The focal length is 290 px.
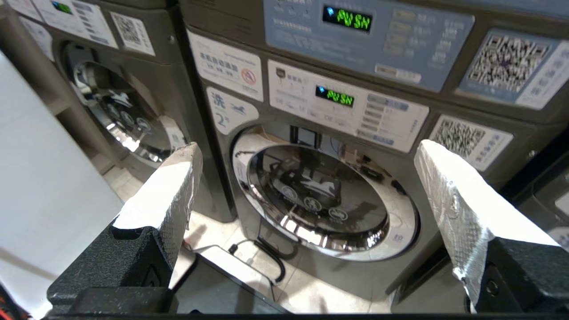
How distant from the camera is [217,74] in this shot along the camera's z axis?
0.62 meters

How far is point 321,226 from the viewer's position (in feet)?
2.89

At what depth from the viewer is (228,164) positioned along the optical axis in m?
0.90

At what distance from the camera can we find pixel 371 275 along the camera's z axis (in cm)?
94.1

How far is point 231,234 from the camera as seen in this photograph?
133.5 cm

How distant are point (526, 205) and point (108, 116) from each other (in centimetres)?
127.3

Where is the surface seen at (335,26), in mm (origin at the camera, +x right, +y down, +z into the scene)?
(69, -187, 407)

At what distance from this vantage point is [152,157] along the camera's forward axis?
112.9 centimetres

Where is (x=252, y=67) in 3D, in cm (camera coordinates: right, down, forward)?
(-6.4, -17.4, 54.5)

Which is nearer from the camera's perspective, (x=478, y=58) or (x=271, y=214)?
(x=478, y=58)

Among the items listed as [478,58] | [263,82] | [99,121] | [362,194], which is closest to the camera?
[478,58]

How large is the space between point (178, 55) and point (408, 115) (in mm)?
542

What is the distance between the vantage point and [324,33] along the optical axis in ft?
1.38

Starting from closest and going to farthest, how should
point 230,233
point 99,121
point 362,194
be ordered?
point 362,194, point 99,121, point 230,233

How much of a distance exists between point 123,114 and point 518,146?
1114 mm

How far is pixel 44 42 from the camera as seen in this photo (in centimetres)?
92.2

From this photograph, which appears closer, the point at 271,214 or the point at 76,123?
the point at 271,214

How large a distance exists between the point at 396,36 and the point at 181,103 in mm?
615

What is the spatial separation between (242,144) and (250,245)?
64.8 cm

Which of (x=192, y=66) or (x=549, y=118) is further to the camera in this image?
(x=192, y=66)

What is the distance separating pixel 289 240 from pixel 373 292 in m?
0.37

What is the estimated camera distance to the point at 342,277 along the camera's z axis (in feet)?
3.48

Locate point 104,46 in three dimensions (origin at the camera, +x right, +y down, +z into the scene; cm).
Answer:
(-47.3, -29.5, 74.5)
